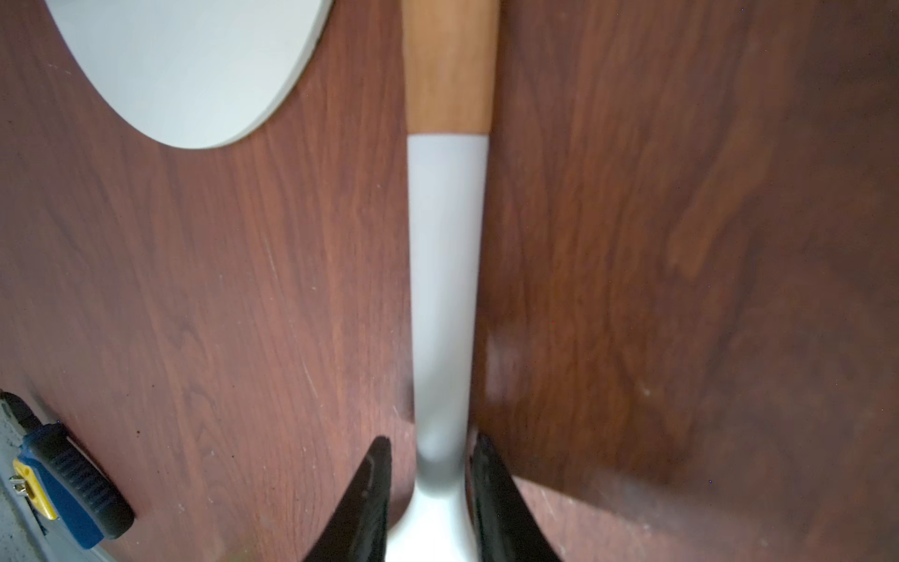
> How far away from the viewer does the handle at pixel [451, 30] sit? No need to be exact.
roughly 6 centimeters
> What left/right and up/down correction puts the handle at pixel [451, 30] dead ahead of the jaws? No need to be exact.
0 centimeters to the right / 10 centimeters up
